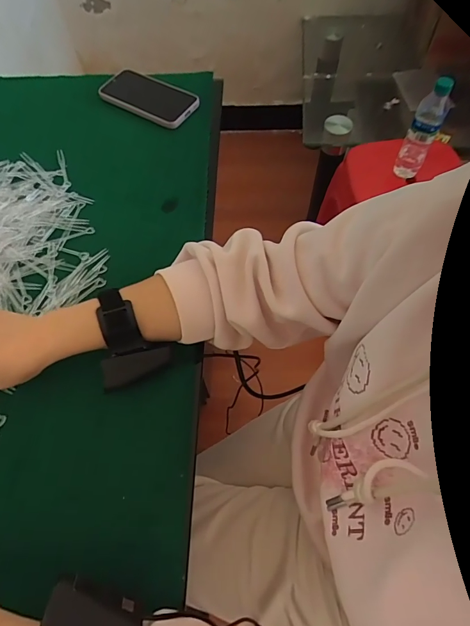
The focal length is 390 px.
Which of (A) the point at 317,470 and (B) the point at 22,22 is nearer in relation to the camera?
(A) the point at 317,470

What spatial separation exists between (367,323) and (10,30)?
1.255 metres

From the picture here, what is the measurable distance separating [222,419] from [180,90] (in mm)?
798

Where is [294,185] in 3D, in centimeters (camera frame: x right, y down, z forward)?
(24.0, -51.5, 159.3)

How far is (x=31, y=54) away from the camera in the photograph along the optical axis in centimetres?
115.0

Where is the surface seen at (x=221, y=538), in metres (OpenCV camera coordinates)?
(-0.017, 0.292, 0.508)

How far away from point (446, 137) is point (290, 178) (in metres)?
0.667

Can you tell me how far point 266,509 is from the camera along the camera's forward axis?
0.533m

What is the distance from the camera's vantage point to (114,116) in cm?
63.2

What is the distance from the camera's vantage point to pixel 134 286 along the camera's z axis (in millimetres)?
418

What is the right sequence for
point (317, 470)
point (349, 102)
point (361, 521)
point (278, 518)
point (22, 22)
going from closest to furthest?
point (361, 521) → point (317, 470) → point (278, 518) → point (22, 22) → point (349, 102)

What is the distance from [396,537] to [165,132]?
0.592 metres

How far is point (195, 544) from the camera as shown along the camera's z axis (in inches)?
19.67

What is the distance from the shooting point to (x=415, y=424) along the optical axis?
295mm

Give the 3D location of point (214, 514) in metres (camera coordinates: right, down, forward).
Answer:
(-0.027, 0.269, 0.522)

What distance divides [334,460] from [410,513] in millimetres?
75

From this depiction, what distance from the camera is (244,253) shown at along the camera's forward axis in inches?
15.70

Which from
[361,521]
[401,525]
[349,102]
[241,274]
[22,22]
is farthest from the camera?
[349,102]

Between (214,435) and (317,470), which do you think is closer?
(317,470)

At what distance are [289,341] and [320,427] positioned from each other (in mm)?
104

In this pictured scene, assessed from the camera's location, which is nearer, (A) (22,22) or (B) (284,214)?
(A) (22,22)

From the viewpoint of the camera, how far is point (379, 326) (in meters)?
0.305

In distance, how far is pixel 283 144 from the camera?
5.224 ft
